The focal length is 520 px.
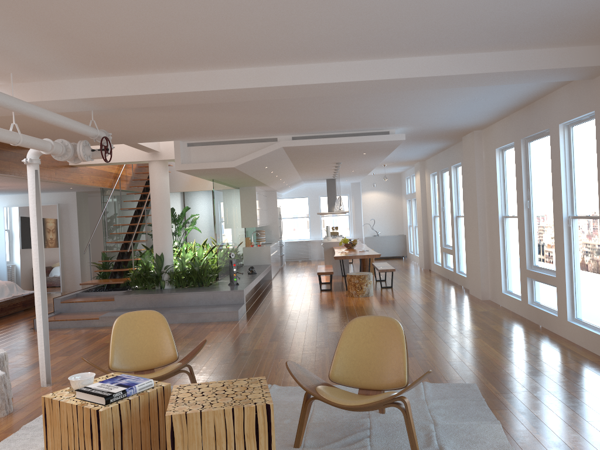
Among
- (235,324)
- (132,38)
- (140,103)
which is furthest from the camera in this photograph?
(235,324)

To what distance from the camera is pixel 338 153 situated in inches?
350

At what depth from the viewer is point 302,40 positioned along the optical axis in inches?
153

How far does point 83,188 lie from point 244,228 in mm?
3831

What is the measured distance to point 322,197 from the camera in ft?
58.0

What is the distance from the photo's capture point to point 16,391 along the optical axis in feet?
15.9

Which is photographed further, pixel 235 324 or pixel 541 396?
pixel 235 324

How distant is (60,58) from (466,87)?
11.6 ft

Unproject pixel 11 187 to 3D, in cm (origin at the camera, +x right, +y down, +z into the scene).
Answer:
(-568, -73, 1023)

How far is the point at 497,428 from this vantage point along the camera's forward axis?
3.47 metres

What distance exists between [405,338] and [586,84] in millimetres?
3261

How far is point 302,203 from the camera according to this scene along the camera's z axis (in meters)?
17.7

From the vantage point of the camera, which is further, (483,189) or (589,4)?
(483,189)

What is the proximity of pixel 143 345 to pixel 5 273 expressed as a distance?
9812 millimetres

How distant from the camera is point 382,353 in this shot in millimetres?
3608

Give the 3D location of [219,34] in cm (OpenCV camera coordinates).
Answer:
(-57, -134, 368)

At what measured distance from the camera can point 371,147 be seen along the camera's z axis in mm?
8245

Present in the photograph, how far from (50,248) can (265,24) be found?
413 inches

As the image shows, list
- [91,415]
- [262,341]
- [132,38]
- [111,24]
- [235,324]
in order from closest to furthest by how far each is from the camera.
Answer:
[91,415] → [111,24] → [132,38] → [262,341] → [235,324]

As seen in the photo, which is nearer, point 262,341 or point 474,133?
point 262,341

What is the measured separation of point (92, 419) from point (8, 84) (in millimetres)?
3296

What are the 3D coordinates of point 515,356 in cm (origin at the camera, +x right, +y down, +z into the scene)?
(213, 129, 511)

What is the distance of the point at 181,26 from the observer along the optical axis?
348cm
